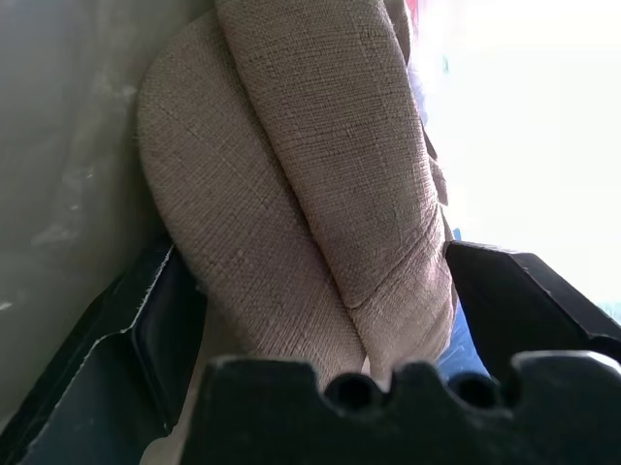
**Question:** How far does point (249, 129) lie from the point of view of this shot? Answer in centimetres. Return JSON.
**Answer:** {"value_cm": 8.4}

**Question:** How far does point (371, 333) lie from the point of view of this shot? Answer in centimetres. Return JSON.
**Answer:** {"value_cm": 9.9}

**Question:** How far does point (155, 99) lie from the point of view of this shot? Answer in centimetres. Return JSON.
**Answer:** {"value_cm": 7.9}

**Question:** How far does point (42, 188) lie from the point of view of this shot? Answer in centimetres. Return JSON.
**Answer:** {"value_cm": 6.9}

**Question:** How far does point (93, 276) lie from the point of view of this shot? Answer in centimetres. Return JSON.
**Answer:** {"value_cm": 8.0}

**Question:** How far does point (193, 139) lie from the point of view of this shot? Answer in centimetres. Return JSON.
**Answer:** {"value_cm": 7.8}

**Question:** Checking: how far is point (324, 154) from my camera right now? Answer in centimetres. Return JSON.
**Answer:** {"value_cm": 8.7}

